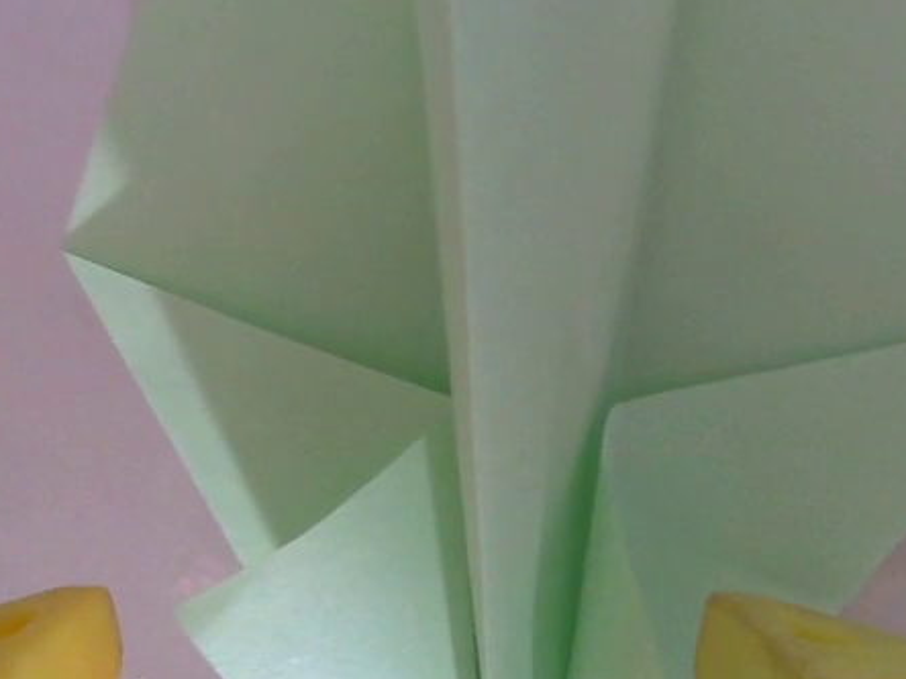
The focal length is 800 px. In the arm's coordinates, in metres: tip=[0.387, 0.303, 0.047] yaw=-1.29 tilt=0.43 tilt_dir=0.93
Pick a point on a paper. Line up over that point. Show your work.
Paper: pixel (490, 149)
Where the gripper would land: (429, 594)
Offset right in the image ≈ 0.008 m
Offset up in the image ≈ 0.055 m
Image right, in the arm's axes = (cos(yaw), sin(yaw)) = (cos(-1.29), sin(-1.29)) = (0.277, -0.961)
Image up, in the arm's axes = (-sin(yaw), cos(yaw)) = (0.961, 0.277)
Move = offset right × image right + offset up × image up = 0.008 × (0.277, -0.961) + 0.055 × (0.961, 0.277) = (0.055, 0.008) m
New position = tip + move = (0.387, 0.303) + (0.055, 0.008) = (0.442, 0.311) m
Length of the move = √(0.055² + 0.008²) = 0.056 m
Already lined up (within 0.02 m)? 0.056 ≥ 0.02, so no
